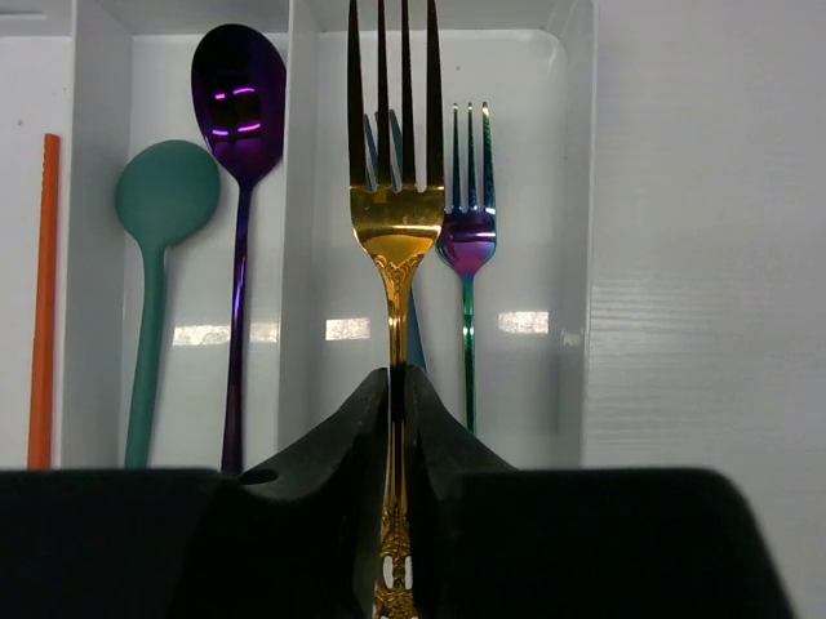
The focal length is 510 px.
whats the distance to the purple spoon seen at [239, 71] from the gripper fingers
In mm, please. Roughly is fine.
127 mm from the fingertips.
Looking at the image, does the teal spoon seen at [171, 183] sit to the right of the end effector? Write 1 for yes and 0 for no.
0
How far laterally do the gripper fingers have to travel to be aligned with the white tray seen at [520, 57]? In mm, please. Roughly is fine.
It's 47 mm right.
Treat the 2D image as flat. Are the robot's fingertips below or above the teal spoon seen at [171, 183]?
The robot's fingertips appear below the teal spoon seen at [171, 183] in the 2D image.
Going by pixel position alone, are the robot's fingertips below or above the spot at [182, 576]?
In the image, the robot's fingertips are above the spot at [182, 576].
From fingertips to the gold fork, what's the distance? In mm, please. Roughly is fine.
The gold fork is 45 mm away.
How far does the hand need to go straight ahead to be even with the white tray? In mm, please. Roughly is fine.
I'd say 123 mm.
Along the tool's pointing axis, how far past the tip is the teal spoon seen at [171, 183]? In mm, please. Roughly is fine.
Looks like 86 mm.
